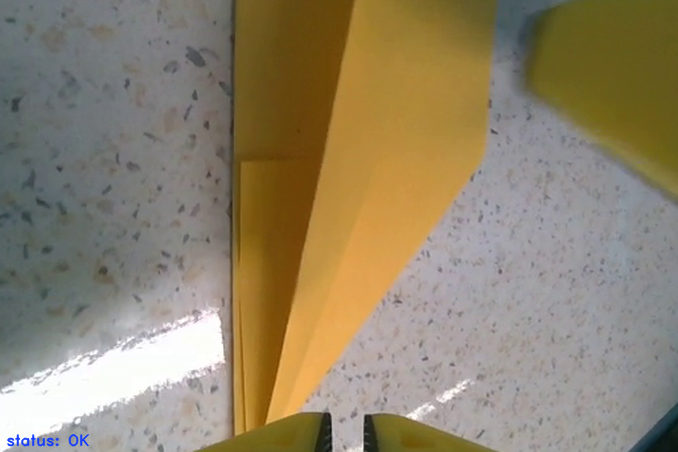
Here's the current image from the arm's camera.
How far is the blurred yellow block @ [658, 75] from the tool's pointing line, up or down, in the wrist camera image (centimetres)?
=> up by 6.1
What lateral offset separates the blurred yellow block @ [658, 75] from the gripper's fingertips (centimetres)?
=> right by 4.6
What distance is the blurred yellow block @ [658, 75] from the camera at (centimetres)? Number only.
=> 7.5
